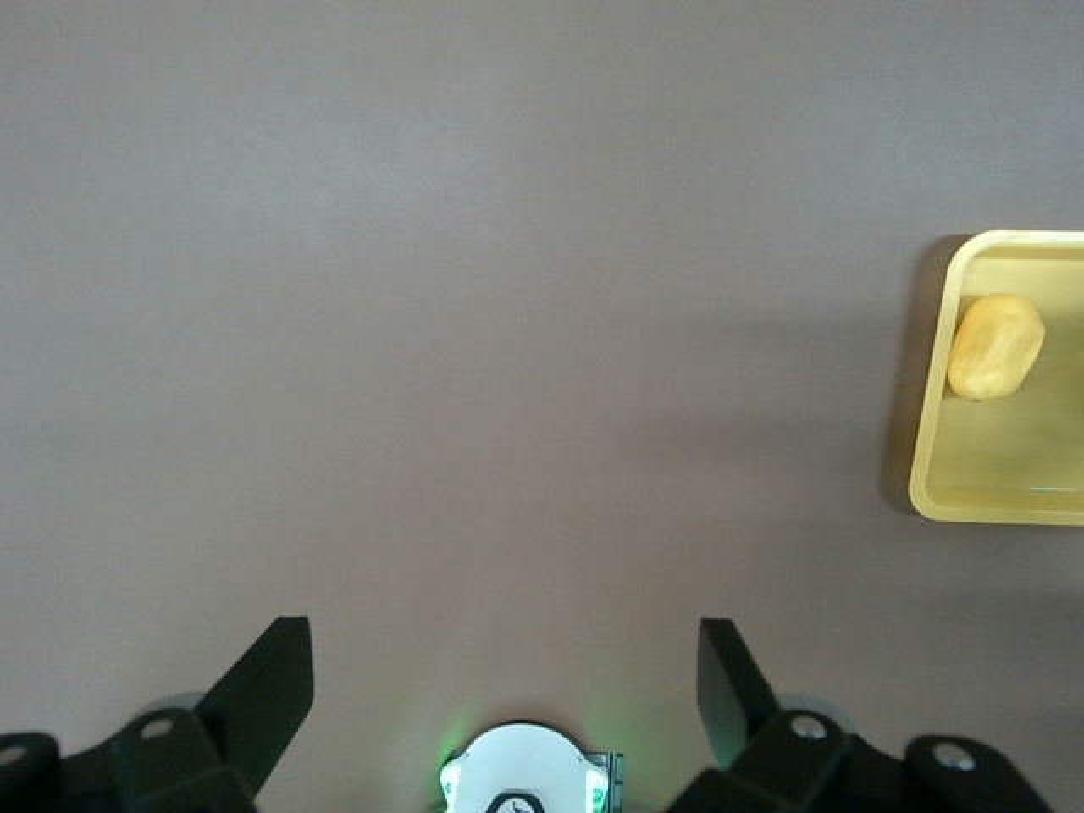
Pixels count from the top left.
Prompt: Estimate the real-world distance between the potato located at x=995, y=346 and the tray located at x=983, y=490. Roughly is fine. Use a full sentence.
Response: A straight line from the potato located at x=995, y=346 to the tray located at x=983, y=490 would be 6 inches long.

